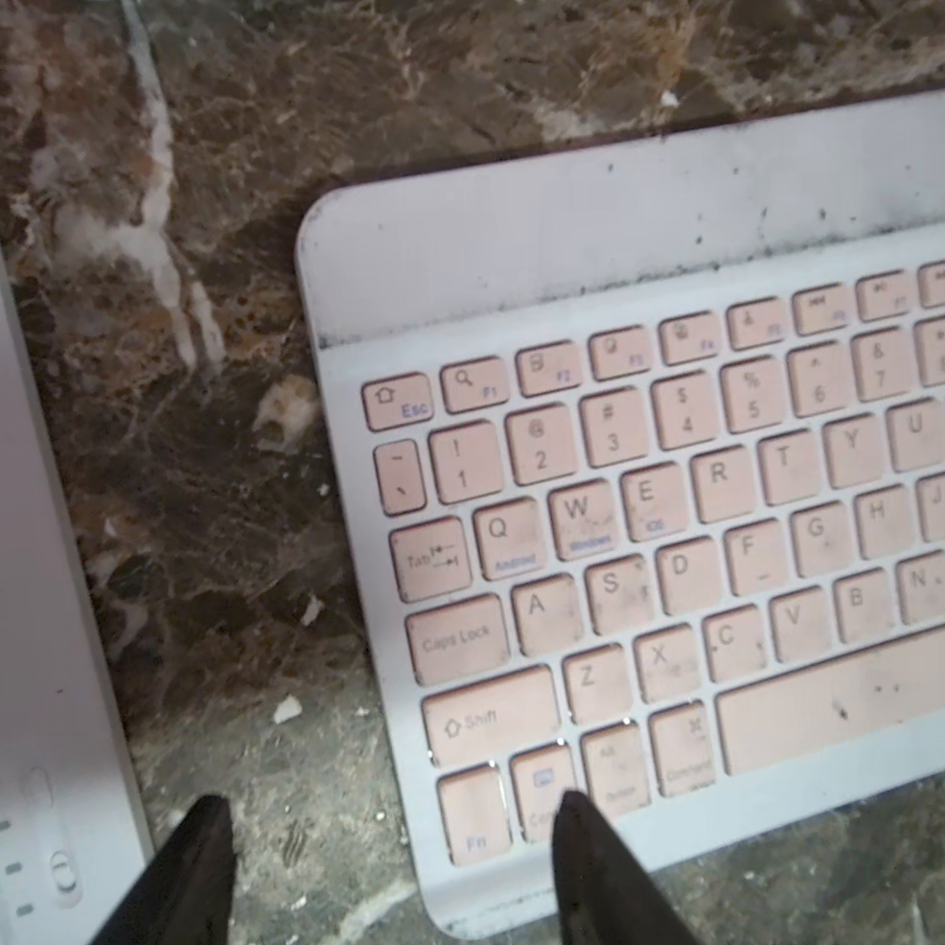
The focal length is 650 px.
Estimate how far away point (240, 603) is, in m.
0.134
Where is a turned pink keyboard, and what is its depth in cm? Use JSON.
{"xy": [815, 581], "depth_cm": 15.4}
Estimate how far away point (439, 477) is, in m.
0.139
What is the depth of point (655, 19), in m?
0.142
